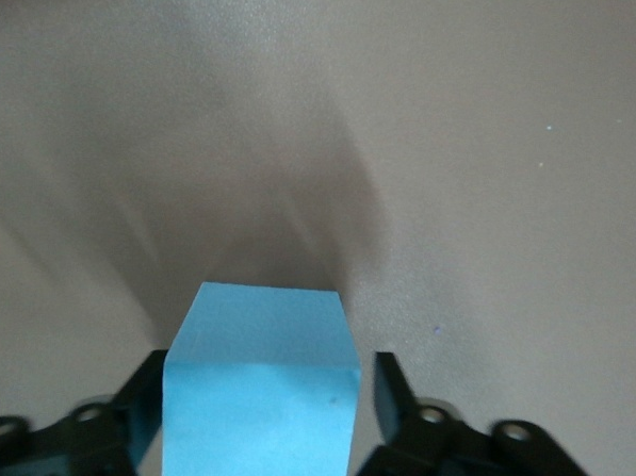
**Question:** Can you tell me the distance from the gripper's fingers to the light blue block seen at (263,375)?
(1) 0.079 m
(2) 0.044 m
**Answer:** 2

